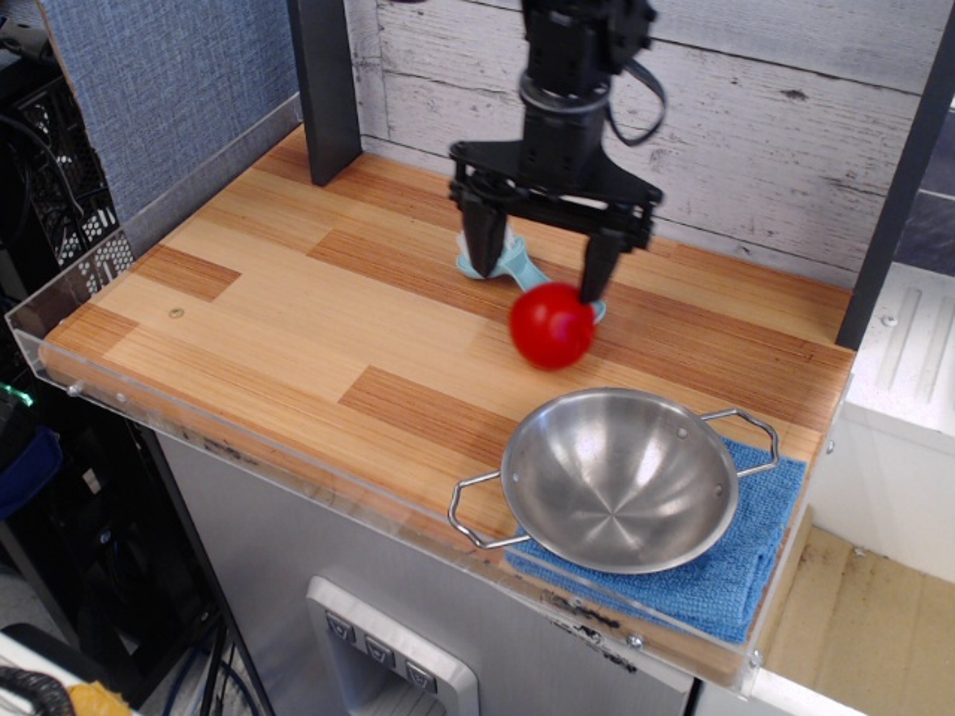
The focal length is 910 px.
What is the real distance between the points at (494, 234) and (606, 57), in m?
0.113
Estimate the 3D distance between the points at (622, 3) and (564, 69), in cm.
3.5
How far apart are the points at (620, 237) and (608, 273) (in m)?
0.022
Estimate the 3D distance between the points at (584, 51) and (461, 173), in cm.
9.7
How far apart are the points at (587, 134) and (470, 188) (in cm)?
6.6
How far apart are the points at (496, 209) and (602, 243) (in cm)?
5.3
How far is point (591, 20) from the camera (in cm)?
34.9
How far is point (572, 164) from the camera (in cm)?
39.5
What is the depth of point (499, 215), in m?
0.447
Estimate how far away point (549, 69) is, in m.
0.368
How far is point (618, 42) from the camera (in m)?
0.353
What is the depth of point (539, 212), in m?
0.427
